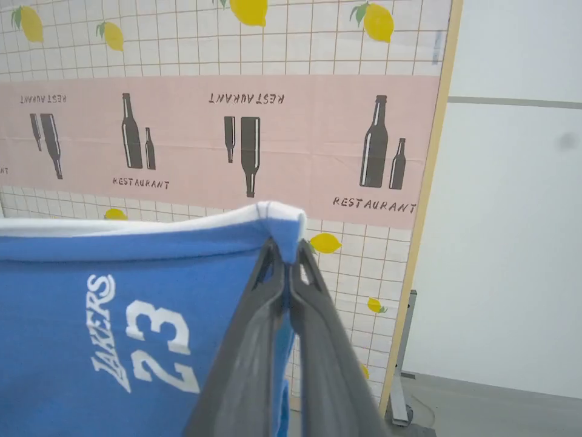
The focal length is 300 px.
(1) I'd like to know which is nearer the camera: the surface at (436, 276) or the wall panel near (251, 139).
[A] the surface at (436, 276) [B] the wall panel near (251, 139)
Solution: B
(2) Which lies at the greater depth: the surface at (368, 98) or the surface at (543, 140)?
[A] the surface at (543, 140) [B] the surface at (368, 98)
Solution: A
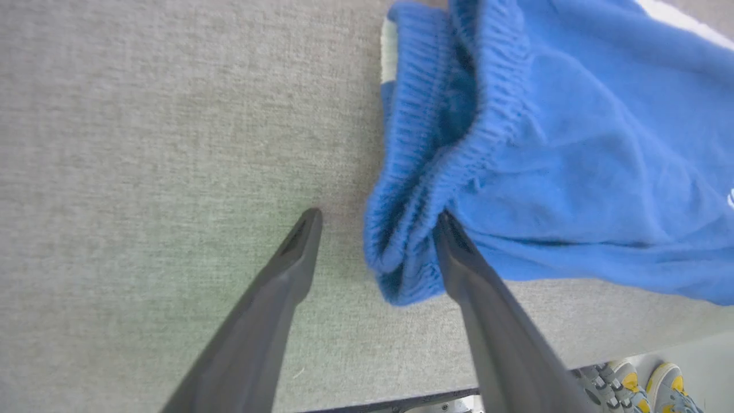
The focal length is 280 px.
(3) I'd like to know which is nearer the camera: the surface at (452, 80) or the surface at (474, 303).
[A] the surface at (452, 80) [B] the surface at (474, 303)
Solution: B
